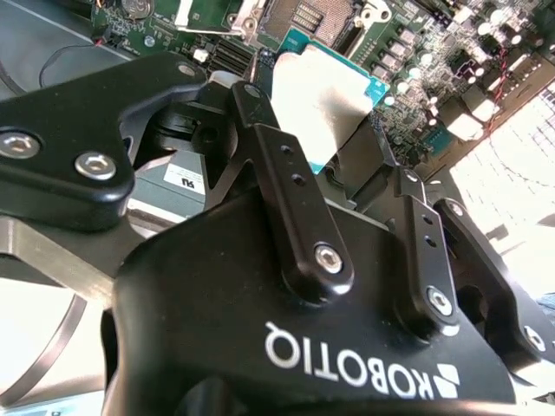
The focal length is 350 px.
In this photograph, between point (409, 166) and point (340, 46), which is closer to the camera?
point (340, 46)

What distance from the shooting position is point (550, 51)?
0.240 meters

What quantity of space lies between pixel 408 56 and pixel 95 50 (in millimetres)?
237

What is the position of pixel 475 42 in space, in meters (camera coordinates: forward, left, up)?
(0.252, -0.147, 0.122)

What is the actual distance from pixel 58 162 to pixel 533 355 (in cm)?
10.4

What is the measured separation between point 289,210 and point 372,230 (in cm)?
2.9

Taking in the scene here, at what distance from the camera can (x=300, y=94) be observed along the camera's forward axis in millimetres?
126

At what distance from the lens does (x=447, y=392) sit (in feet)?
0.199

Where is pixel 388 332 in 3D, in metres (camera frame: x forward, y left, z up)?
(0.064, -0.021, -0.023)

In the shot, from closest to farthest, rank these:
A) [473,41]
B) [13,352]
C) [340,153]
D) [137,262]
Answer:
[137,262]
[340,153]
[473,41]
[13,352]

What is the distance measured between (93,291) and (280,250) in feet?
0.112

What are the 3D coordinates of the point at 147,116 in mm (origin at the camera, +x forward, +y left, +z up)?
(83, 31, 22)

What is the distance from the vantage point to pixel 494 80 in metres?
0.260

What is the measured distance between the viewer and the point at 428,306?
0.215 feet

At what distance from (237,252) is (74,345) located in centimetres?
32.1

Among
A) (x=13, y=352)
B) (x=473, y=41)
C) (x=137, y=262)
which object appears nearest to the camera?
(x=137, y=262)

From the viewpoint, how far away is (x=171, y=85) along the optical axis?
8.7 centimetres

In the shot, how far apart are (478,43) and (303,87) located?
0.671 ft

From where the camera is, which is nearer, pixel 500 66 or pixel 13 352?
pixel 500 66

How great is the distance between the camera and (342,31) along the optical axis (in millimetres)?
251

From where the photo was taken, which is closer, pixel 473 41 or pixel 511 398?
pixel 511 398

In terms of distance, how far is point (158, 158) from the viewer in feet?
0.315

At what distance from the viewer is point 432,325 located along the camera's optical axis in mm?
64
